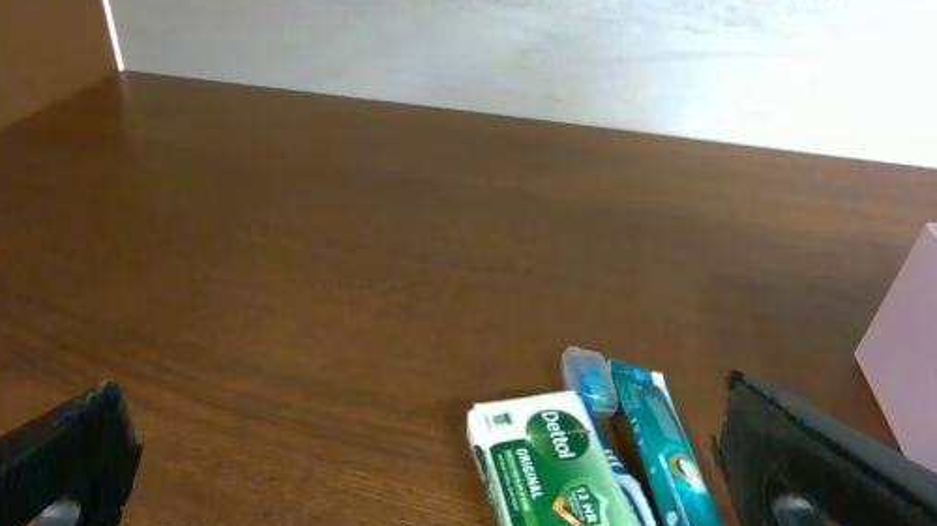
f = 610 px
find the forward offset of the teal toothpaste tube at <683, 498> from the fingertips along the gripper's axis
A: 0.05 meters
B: 0.10 meters
Answer:
B
How long is a straight line from the fingertips to the green Dettol soap box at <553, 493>?
A: 0.17 meters
B: 0.34 meters
Answer:
A
Left/right offset of the teal toothpaste tube at <683, 498> with respect to the end effector?
A: left 0.10 meters
B: right 0.10 meters
Answer:
B
In the gripper frame, how far must I translate up or down so I'm aligned with the teal toothpaste tube at <683, 498>?
A: down 0.15 meters
B: up 0.15 meters
Answer:
A
